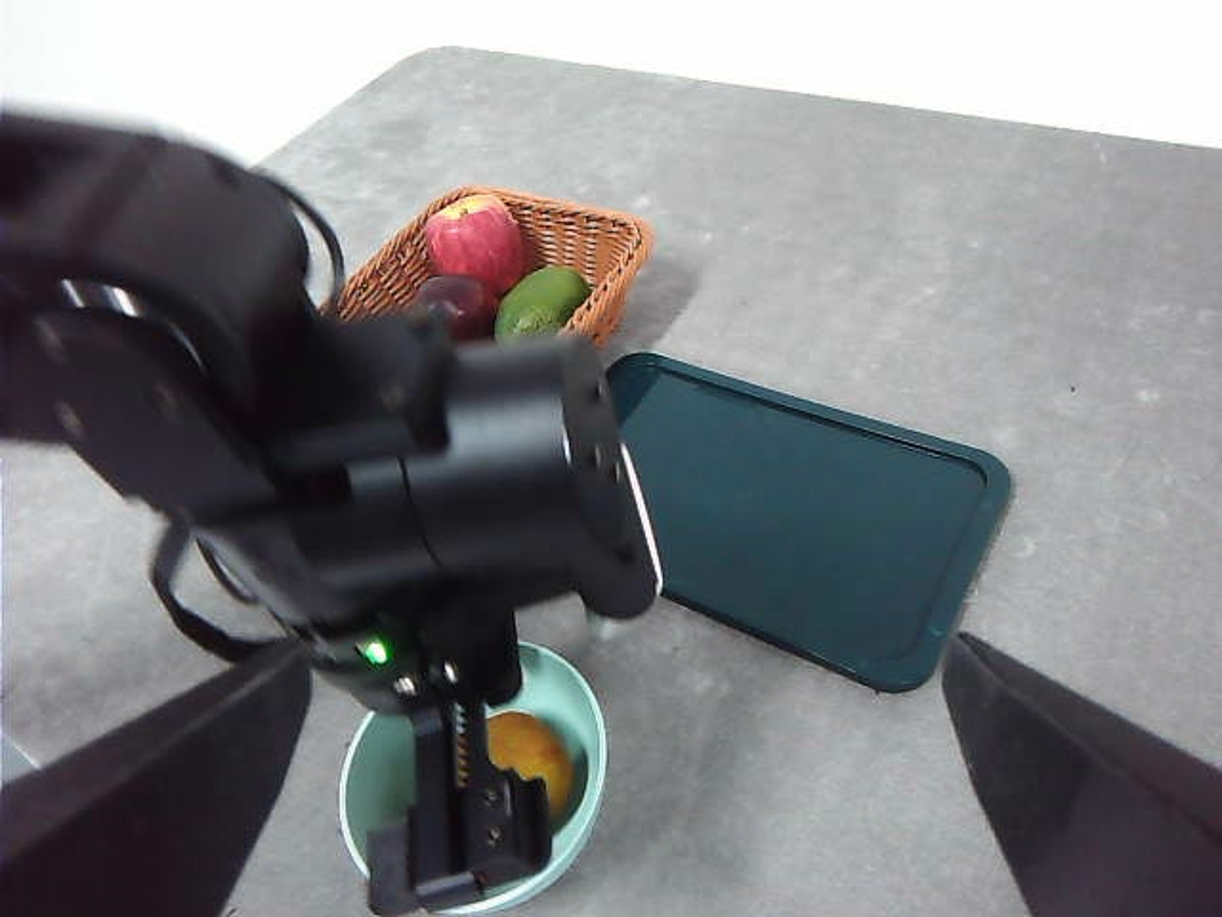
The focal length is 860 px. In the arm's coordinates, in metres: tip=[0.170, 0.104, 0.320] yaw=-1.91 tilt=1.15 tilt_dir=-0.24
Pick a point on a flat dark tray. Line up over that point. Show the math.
Flat dark tray: at (802, 512)
Spot straight below the gripper: below the picture
Gap right in the picture ≈ 0.043 m
Gap up in the picture ≈ 0.260 m
Picture right, in the arm's axes = (cos(yaw), sin(yaw)) = (cos(-1.91), sin(-1.91)) = (-0.333, -0.943)
Picture up, in the arm's axes = (-sin(yaw), cos(yaw)) = (0.943, -0.333)
Move = gap right × picture right + gap up × picture up = 0.043 × (-0.333, -0.943) + 0.260 × (0.943, -0.333) = (0.231, -0.127) m
Goal = tip + move = (0.170, 0.104) + (0.231, -0.127) = (0.401, -0.023) m
Distance to move = √(0.231² + (-0.127)²) = 0.264 m
Already lined up (within 0.02 m)? 0.264 ≥ 0.02, so no
